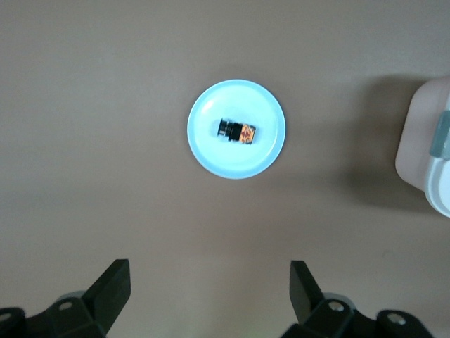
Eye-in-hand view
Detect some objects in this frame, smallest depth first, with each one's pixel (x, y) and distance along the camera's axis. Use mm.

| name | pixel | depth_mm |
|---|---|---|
| white plastic container | [422, 158] | 425 |
| small black bottle | [244, 134] | 503 |
| light blue plate | [241, 101] | 513 |

